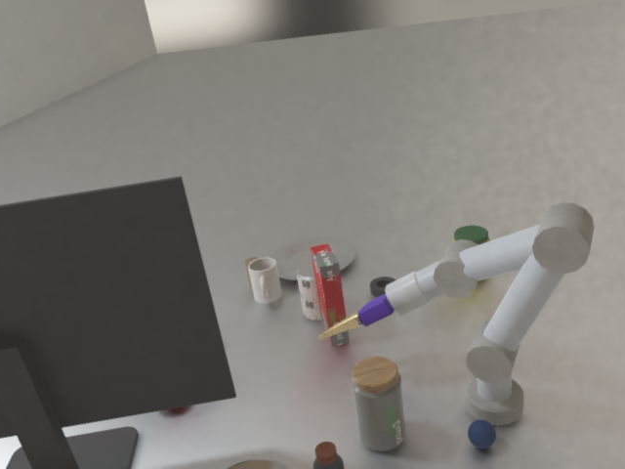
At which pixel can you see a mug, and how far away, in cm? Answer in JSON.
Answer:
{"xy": [265, 279], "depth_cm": 137.5}

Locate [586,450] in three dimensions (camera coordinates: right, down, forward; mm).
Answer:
(412, 325, 894)

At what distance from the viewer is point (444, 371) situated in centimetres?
109.9

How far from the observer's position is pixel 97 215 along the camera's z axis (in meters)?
0.811

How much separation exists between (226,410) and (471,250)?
1.712ft

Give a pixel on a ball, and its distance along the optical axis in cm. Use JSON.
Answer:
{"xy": [481, 434], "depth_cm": 90.6}

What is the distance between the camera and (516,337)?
2.939 ft

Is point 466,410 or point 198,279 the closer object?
point 198,279

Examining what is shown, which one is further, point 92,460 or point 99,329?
point 92,460

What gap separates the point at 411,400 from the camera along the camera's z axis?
1.046m

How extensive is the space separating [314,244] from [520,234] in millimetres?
812

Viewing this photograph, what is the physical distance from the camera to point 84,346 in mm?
896

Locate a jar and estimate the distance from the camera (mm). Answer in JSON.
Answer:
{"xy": [379, 404], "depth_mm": 902}

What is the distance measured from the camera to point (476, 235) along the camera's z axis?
1.322 meters

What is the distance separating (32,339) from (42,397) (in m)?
0.094

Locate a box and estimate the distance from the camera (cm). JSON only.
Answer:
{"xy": [329, 291], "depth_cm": 116.0}

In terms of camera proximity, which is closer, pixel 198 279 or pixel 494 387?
pixel 198 279

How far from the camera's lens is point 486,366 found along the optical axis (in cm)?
92.5

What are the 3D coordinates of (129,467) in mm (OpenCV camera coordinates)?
(-300, 382, 989)

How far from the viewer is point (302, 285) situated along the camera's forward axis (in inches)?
50.28

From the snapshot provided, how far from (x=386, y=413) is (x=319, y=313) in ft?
1.335
